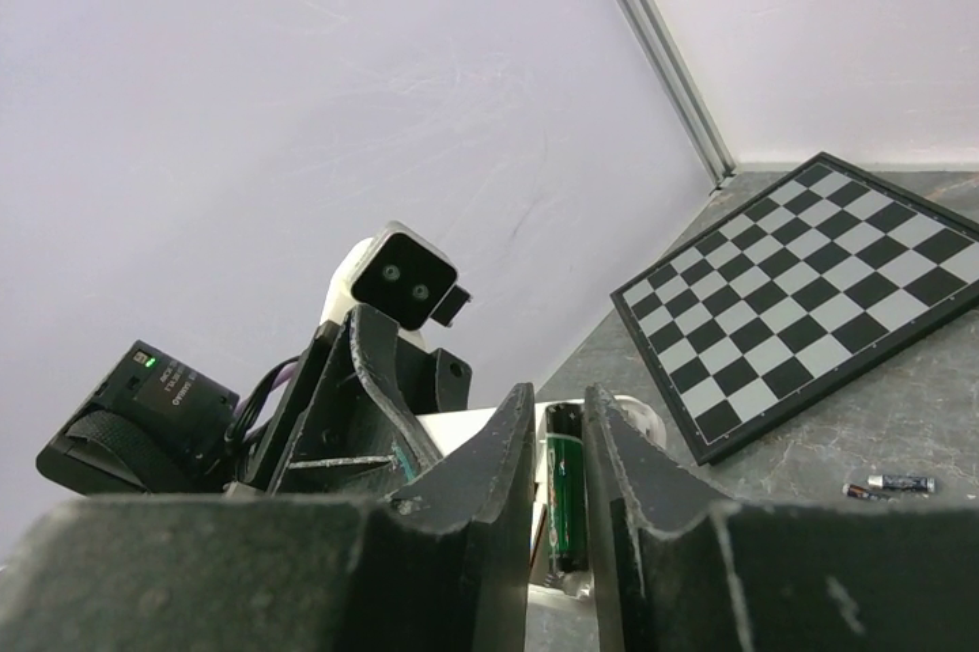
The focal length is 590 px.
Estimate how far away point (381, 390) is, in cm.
21.7
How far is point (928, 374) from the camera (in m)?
0.460
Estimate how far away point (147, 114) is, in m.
0.542
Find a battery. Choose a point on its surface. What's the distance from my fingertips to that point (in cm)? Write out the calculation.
Where the fingertips would meet: pixel (560, 394), depth ≈ 15.0 cm
Battery: pixel (563, 413), depth ≈ 13.3 cm
Ahead = object depth - fingertip depth = 13.3 - 15.0 = -1.7 cm
Right of the fingertips ≈ 0.1 cm
Down from the fingertips ≈ 0.3 cm
Total distance = sqrt(ahead^2 + right^2 + down^2) = sqrt((-1.7)^2 + 0.1^2 + 0.3^2) = 1.7 cm
